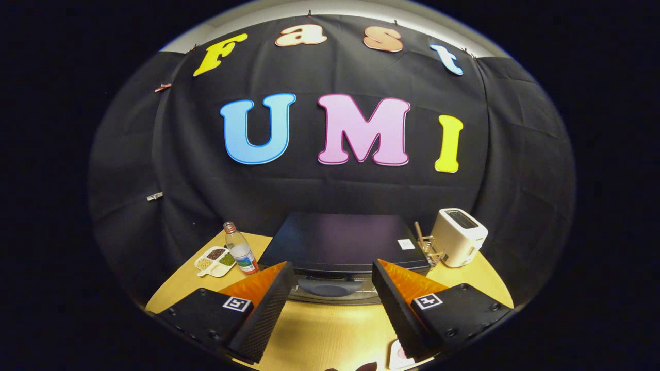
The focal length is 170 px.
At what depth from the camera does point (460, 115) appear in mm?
517

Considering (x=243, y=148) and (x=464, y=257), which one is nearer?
(x=464, y=257)

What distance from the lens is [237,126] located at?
535 millimetres

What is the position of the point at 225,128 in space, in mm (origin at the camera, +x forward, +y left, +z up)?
(535, 456, 285)

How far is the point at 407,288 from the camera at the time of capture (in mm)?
84

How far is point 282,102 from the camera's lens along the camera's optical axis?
20.20 inches

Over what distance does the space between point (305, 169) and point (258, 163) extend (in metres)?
0.193

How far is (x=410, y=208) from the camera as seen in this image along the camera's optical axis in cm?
66.1

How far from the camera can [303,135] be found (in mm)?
560

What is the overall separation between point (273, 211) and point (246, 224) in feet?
0.592

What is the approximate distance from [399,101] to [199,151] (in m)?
0.896

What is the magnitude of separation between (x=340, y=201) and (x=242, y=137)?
0.492m

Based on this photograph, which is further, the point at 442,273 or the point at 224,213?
the point at 224,213

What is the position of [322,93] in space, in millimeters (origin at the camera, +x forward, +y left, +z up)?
(503, 44, 391)

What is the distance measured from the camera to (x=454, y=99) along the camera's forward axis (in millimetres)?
492

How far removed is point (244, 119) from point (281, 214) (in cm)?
47.5

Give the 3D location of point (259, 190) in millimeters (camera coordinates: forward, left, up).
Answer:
(633, 308, -13)

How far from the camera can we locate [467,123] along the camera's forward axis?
0.529m

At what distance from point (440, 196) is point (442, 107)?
17.99 inches

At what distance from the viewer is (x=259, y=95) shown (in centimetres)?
49.3
